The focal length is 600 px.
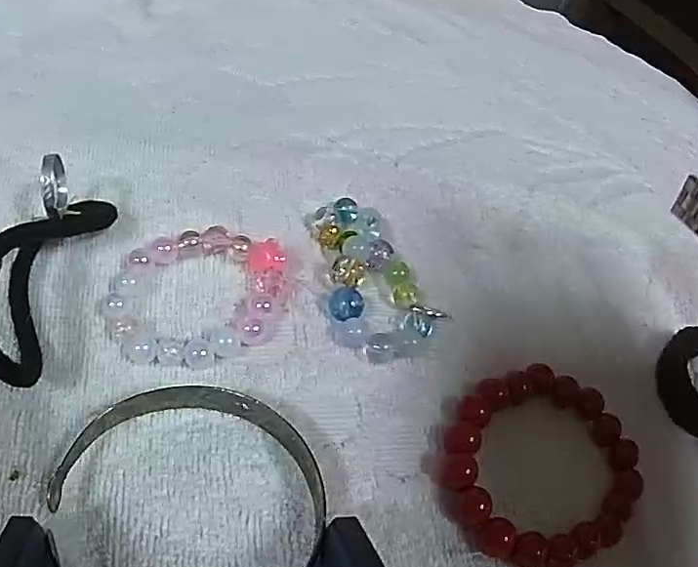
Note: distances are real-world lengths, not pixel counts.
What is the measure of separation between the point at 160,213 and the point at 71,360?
0.184ft

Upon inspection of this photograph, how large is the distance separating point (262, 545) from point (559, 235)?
16.5 cm

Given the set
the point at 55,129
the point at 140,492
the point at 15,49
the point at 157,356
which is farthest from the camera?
the point at 15,49

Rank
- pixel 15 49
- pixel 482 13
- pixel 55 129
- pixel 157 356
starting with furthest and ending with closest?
pixel 482 13 > pixel 15 49 > pixel 55 129 > pixel 157 356

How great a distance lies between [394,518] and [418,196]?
118 millimetres

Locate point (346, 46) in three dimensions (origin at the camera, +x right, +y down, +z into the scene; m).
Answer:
(0.005, -0.127, 0.307)

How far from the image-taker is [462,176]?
0.233 meters

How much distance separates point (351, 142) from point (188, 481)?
14.7 cm

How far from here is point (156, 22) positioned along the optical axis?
0.918 feet

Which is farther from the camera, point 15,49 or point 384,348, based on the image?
point 15,49

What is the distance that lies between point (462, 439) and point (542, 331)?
59mm

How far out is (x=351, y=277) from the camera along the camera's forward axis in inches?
6.95

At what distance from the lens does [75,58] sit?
235mm

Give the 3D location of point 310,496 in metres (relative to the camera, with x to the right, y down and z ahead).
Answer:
(-0.007, 0.048, 0.130)

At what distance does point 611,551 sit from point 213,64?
239mm

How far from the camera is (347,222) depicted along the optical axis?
191 millimetres

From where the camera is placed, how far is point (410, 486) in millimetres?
138

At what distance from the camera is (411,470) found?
14.1cm

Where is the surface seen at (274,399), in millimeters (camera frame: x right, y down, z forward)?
(-18, 28, 145)

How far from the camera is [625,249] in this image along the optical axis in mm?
237

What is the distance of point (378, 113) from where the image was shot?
0.833 feet

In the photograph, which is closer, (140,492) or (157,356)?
(140,492)

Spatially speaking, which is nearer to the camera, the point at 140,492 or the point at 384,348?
the point at 140,492
